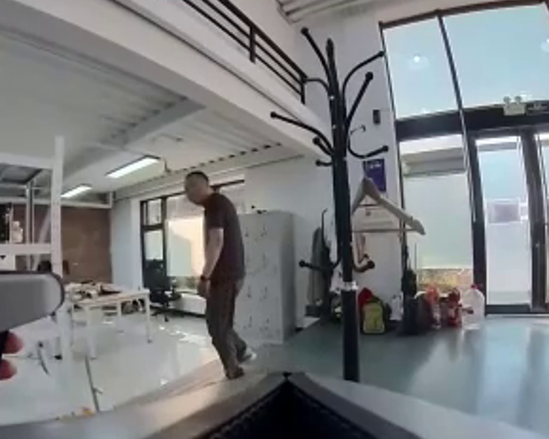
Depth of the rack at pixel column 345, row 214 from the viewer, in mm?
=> ~769 mm
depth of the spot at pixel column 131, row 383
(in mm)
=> ~2390 mm
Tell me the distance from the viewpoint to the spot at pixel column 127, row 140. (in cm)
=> ~318.6 cm
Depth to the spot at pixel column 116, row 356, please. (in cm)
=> ~308.9 cm
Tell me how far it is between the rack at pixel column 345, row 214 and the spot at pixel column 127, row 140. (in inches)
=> ~127.1 in
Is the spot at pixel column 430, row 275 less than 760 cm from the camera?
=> yes
